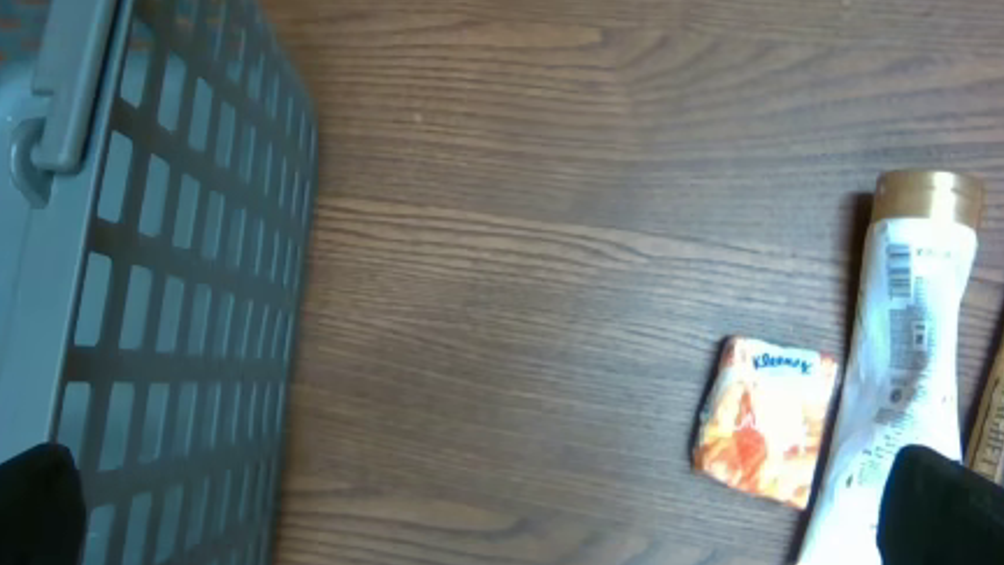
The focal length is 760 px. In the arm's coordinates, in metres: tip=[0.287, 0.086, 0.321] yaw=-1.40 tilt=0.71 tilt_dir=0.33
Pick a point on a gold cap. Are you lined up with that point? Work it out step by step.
Gold cap: pixel (919, 194)
Where the gripper would land if it went straight down: (549, 425)
Offset right in the image ≈ 0.183 m
Offset up in the image ≈ 0.112 m
Image right, in the arm's axes = (cos(yaw), sin(yaw)) = (cos(-1.40), sin(-1.40)) = (0.170, -0.985)
Image up, in the arm's axes = (-sin(yaw), cos(yaw)) = (0.985, 0.170)
Move = offset right × image right + offset up × image up = 0.183 × (0.170, -0.985) + 0.112 × (0.985, 0.170) = (0.141, -0.161) m
New position = tip + move = (0.287, 0.086) + (0.141, -0.161) = (0.428, -0.075) m
Distance to move = √(0.141² + (-0.161)²) = 0.214 m
Lined up (within 0.02 m)? 0.214 ≥ 0.02, so no
